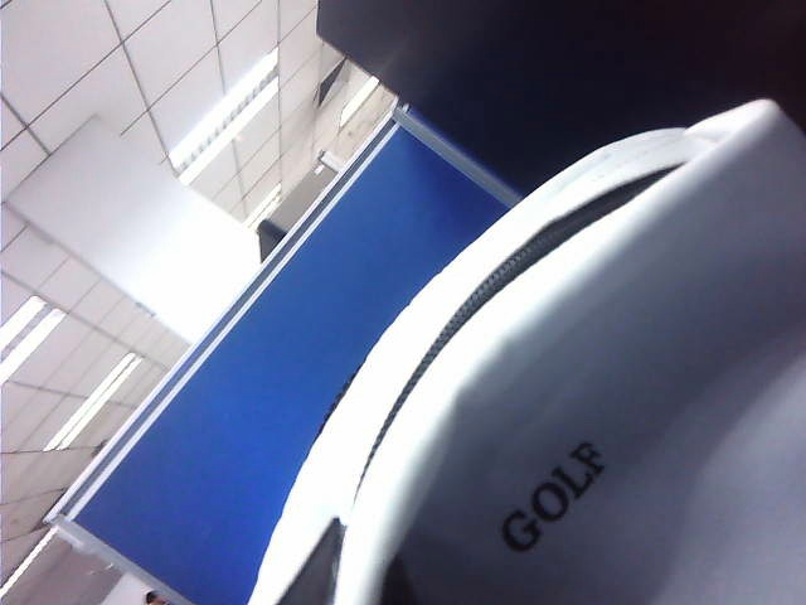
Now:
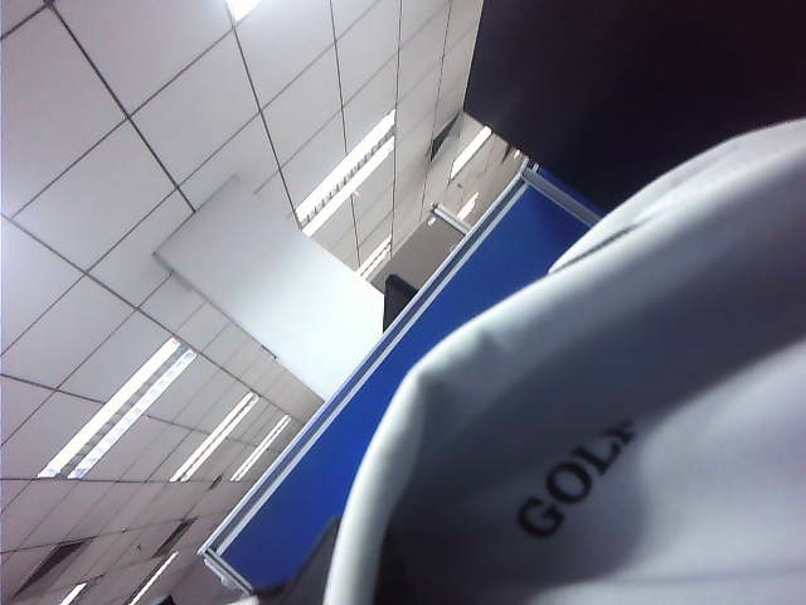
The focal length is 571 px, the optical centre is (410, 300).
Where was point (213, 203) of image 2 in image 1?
[71, 145]
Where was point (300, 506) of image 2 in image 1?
[162, 460]
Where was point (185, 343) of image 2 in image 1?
[51, 302]
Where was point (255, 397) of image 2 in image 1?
[136, 358]
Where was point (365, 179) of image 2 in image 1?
[248, 123]
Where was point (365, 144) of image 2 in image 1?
[246, 84]
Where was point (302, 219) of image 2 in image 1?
[178, 166]
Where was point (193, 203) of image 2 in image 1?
[47, 145]
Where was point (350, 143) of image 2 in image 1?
[228, 82]
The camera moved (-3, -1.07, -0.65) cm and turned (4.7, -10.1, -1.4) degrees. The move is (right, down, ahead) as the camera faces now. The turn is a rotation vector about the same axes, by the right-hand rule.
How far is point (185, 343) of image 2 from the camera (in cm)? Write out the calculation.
Same point in image 1: (51, 302)
Lens distortion: small
Without the rotation = (51, 302) rotated by (-4.7, 10.1, 1.4) degrees = (177, 340)
Shift in x = 177 - 185 = -8 px, too small to triangulate
Depth ≈ 253.3 cm
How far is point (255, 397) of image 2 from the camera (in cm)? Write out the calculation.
Same point in image 1: (136, 358)
Lens distortion: small
Without the rotation = (136, 358) rotated by (-4.7, 10.1, 1.4) degrees = (247, 395)
Shift in x = 247 - 255 = -8 px, too small to triangulate
Depth ≈ 337.5 cm
